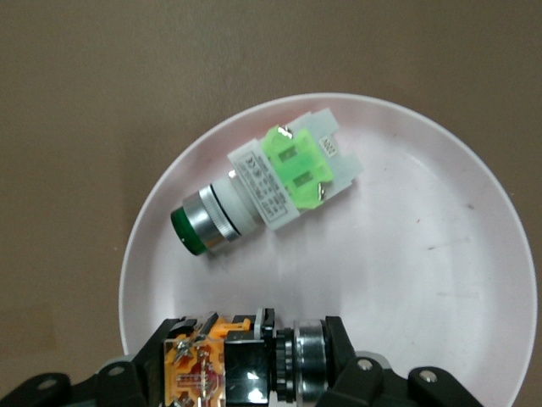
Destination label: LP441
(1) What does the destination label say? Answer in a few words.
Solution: LP441
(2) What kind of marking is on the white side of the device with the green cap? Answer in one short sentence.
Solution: It has rows of small dark printing.
(3) Can you tell how far the spot at pixel column 511, row 377 is from the camera?
Solution: The depth is 6 inches.
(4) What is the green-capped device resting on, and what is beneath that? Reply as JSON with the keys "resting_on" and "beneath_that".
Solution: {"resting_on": "a pale pink plate", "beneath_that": "a brown surface"}
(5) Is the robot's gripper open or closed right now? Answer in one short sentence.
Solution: It is closed around an object with an orange part.
(6) what's the real distance the spot at pixel column 144, row 147 to the pink plate located at column 423, row 254
Solution: About 6 inches apart.
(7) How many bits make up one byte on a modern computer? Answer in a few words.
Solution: Eight bits
(8) Estimate the camera's range to the orange switch located at column 211, row 373.
Solution: I'd estimate 5 inches.
